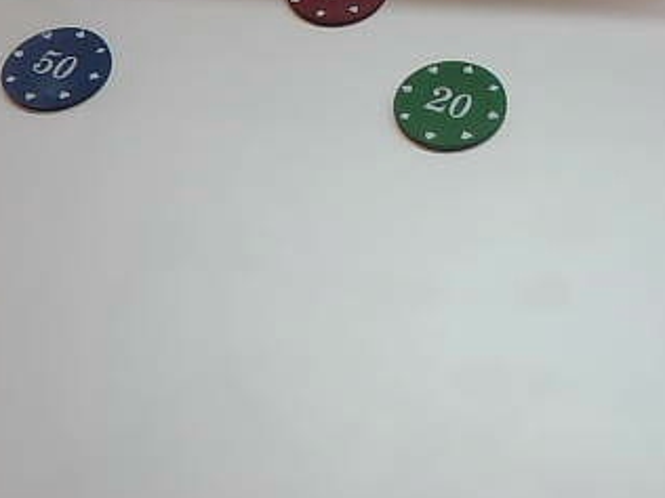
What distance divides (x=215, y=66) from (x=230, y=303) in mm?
101

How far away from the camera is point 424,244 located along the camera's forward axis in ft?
0.988

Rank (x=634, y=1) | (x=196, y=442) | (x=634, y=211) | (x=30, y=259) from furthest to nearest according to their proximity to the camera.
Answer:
(x=634, y=1)
(x=30, y=259)
(x=634, y=211)
(x=196, y=442)

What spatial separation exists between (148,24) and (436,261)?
0.500ft

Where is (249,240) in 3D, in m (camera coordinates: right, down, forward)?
(-0.026, -0.002, 0.312)

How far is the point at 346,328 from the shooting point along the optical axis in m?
0.288

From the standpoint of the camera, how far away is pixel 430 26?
1.161ft

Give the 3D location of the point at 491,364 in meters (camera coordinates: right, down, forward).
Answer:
(0.046, 0.033, 0.273)

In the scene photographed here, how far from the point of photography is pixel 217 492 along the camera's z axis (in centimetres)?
26.5

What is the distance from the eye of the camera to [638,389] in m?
0.261

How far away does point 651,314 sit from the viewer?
27.4 centimetres

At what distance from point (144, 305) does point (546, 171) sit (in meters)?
0.134

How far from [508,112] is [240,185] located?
0.093m

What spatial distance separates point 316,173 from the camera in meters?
0.324

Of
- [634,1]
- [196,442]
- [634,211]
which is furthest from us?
[634,1]

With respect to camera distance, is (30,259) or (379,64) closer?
(30,259)

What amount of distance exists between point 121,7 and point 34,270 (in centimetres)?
11.7

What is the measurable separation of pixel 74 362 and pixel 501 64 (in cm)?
17.4

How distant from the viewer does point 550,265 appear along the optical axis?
0.949 feet

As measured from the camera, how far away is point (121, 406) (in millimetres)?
285

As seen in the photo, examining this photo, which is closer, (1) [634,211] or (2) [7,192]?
(1) [634,211]

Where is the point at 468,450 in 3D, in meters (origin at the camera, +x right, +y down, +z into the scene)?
(0.037, 0.056, 0.259)

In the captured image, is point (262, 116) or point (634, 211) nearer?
point (634, 211)
